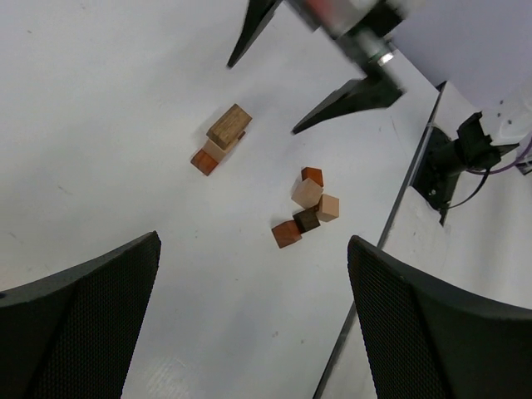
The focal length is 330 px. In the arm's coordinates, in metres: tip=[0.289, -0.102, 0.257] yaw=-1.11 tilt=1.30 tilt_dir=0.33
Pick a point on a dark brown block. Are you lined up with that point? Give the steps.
Dark brown block: pixel (287, 234)
Where the gripper would land if it went straight down: (166, 294)
Offset right in the picture ≈ 0.146 m
Offset up in the picture ≈ 0.085 m
Picture right, in the arm's axes = (cos(yaw), sin(yaw)) = (cos(-1.11), sin(-1.11)) = (0.445, -0.896)
Picture up, in the arm's axes = (-sin(yaw), cos(yaw)) = (0.896, 0.445)
Move = offset right × picture right + offset up × picture up = 0.146 × (0.445, -0.896) + 0.085 × (0.896, 0.445) = (0.141, -0.093) m
Target = tip + move = (0.289, -0.102) + (0.141, -0.093) = (0.430, -0.195) m
Distance to move = √(0.141² + (-0.093)²) = 0.169 m
Lined up (within 0.02 m)? 0.169 ≥ 0.02, so no
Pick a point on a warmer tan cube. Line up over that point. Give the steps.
Warmer tan cube: pixel (327, 212)
Where the gripper would land if it went straight down: (166, 294)
Offset right in the picture ≈ 0.208 m
Offset up in the picture ≈ 0.124 m
Picture right, in the arm's axes = (cos(yaw), sin(yaw)) = (cos(-1.11), sin(-1.11)) = (0.445, -0.896)
Picture up, in the arm's axes = (-sin(yaw), cos(yaw)) = (0.896, 0.445)
Move = offset right × picture right + offset up × picture up = 0.208 × (0.445, -0.896) + 0.124 × (0.896, 0.445) = (0.204, -0.131) m
Target = tip + move = (0.289, -0.102) + (0.204, -0.131) = (0.493, -0.233) m
Distance to move = √(0.204² + (-0.131)²) = 0.242 m
Already lined up (within 0.02 m)? 0.242 ≥ 0.02, so no
